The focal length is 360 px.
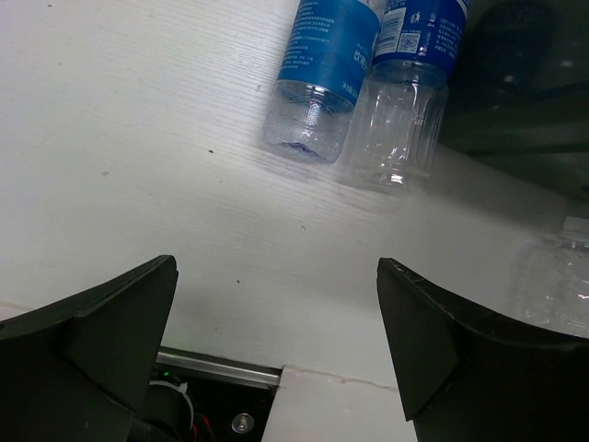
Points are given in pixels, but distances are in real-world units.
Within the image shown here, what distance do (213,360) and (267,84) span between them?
245mm

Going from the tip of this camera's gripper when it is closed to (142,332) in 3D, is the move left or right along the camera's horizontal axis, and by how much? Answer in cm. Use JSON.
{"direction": "left", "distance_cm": 4.1}

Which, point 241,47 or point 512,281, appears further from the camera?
point 512,281

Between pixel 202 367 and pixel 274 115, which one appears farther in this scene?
pixel 202 367

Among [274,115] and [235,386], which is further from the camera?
[235,386]

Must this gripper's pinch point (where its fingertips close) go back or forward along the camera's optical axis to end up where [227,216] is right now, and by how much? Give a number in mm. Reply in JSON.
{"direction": "forward", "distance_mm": 159}

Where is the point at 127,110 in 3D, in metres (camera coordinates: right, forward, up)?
(-0.128, 0.286, 0.090)

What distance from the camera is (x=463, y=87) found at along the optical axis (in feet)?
0.91

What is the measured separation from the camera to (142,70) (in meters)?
0.28

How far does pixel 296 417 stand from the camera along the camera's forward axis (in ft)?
1.11

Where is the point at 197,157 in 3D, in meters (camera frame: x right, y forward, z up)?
(-0.074, 0.298, 0.056)

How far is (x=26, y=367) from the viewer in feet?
0.21

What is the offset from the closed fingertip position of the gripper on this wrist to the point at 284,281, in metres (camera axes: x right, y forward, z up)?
(0.003, 0.173, -0.034)

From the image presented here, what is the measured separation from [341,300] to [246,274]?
0.09 metres

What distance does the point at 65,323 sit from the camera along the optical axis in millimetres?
77

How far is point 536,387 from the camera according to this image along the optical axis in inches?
2.19

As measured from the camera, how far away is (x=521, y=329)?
0.248 ft

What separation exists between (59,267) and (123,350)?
9.36 inches

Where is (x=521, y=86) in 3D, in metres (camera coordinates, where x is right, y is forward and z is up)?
(0.143, 0.218, 0.085)

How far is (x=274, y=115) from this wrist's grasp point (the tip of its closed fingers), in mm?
145

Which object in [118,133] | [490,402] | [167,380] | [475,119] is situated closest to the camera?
[490,402]

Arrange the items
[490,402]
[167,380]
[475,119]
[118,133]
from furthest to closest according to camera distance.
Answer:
1. [167,380]
2. [118,133]
3. [475,119]
4. [490,402]

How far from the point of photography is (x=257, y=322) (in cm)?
32.4

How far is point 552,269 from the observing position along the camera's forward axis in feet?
1.15

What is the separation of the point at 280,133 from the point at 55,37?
0.19 meters

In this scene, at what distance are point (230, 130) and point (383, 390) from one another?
28.1cm

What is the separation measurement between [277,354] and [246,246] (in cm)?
10.5
